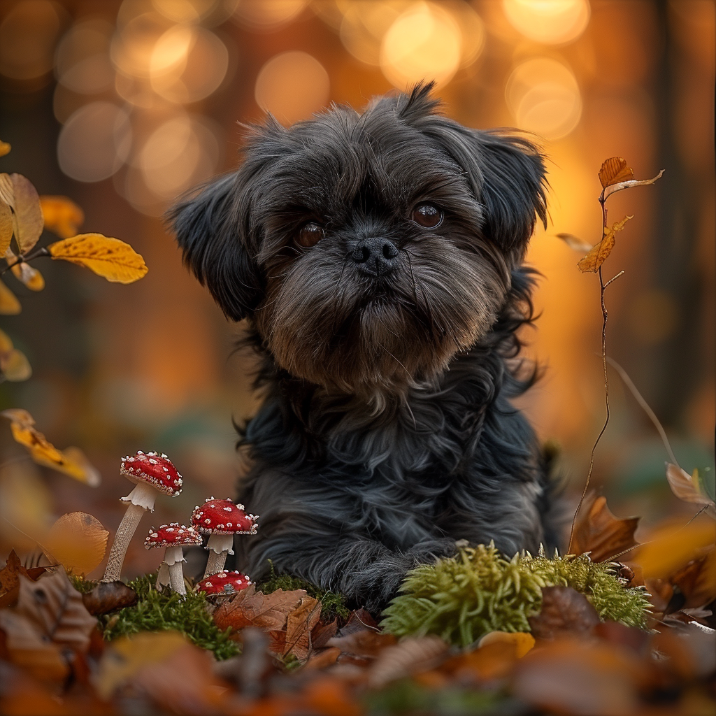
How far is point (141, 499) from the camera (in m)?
2.32
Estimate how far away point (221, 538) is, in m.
2.38
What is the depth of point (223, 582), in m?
2.41
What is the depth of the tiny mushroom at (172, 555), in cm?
229.1
